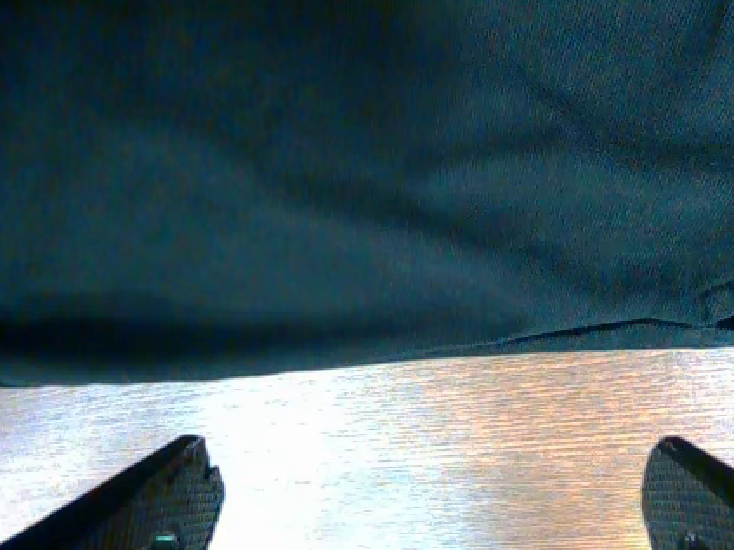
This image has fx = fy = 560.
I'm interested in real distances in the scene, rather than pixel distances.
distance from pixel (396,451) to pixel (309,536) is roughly 8.5 cm
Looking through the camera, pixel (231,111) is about 17.2 cm away.
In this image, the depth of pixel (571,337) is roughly 16.7 cm.
